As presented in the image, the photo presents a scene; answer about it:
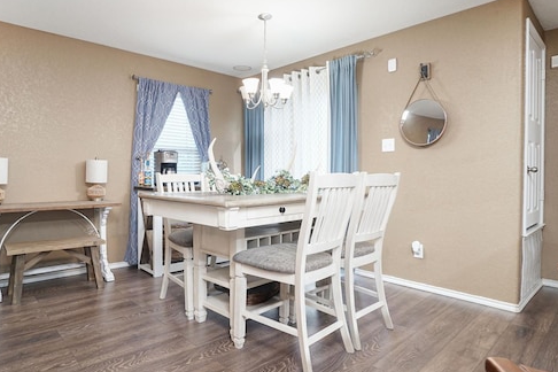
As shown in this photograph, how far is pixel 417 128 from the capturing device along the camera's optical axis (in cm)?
327

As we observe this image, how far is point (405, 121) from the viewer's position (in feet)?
10.9

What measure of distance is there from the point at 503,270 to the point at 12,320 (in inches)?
143

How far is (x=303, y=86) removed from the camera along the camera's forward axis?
4185mm

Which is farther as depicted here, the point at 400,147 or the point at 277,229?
the point at 400,147

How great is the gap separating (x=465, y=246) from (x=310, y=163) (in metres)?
1.82

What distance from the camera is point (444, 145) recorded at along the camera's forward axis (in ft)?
10.3

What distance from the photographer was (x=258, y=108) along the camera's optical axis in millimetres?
4737

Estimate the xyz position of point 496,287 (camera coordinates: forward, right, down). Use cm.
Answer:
(285, 170, 80)

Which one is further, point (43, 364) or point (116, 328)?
point (116, 328)

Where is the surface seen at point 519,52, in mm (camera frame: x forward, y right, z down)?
(2756, 1820, -1018)

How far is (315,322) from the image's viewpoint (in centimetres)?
242

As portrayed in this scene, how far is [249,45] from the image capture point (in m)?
3.78

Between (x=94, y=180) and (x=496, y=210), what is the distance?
3622 millimetres

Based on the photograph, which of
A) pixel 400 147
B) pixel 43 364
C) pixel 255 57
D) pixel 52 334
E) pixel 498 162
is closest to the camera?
pixel 43 364

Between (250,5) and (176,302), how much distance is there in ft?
8.21

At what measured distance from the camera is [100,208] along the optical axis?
11.1 feet

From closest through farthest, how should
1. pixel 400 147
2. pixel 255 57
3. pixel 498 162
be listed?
pixel 498 162
pixel 400 147
pixel 255 57

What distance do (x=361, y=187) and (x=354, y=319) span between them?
785mm

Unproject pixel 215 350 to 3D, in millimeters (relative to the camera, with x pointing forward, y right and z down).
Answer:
(2019, -375, 957)

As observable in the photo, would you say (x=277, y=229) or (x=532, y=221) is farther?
(x=532, y=221)

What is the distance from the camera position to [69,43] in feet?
11.2

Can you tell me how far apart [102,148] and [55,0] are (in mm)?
1471
